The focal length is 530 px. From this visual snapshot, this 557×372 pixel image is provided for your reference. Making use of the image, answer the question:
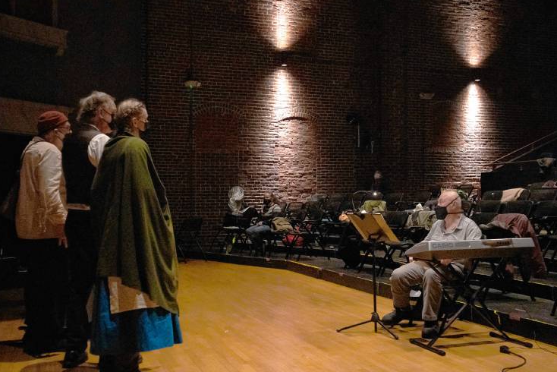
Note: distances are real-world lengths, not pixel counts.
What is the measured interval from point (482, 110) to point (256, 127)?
5.25 metres

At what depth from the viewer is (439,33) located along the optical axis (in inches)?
457

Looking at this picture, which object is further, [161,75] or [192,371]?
[161,75]

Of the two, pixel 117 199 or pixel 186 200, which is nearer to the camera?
pixel 117 199

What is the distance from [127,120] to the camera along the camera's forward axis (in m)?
2.67

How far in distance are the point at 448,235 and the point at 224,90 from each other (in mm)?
6928

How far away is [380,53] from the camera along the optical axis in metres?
11.4

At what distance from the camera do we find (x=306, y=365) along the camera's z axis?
3286mm

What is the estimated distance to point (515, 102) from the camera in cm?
1219

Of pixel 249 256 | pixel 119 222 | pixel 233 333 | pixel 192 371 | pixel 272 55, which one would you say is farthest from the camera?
pixel 272 55

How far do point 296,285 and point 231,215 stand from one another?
315 centimetres

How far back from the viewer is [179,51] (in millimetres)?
10049

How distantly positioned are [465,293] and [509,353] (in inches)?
47.3

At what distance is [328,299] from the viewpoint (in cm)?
549

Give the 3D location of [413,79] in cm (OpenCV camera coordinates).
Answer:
(291, -230, 1132)

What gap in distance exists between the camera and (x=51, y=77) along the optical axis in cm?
770

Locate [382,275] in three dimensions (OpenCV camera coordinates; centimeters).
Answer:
(125, 107, 627)

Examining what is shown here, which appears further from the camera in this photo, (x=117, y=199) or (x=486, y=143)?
(x=486, y=143)

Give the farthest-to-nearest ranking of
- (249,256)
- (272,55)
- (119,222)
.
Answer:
1. (272,55)
2. (249,256)
3. (119,222)

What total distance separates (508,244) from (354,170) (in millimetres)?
7669

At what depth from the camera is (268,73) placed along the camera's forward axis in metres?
10.7

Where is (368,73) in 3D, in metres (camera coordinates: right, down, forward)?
(1.95, -2.45, 11.40)

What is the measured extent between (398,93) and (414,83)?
1.45ft
